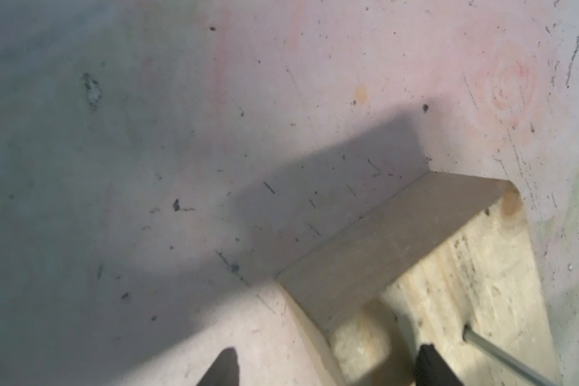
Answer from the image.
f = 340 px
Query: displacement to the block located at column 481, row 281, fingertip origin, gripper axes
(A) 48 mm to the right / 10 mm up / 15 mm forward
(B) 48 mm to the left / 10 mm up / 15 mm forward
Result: A
